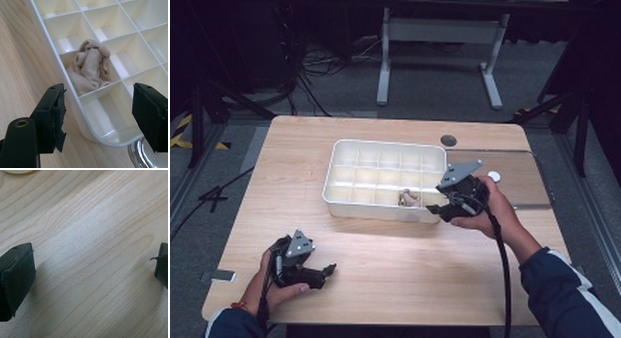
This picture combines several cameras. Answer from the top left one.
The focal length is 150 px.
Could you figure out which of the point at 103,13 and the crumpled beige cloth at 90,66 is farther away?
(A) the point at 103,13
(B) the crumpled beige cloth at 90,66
A
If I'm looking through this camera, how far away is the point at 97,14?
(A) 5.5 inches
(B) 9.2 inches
B
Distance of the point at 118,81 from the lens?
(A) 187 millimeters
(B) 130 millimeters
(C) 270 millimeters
A
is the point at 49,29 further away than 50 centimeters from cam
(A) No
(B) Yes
A
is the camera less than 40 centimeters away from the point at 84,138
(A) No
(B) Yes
B
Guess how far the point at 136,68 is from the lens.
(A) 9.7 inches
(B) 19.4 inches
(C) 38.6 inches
A
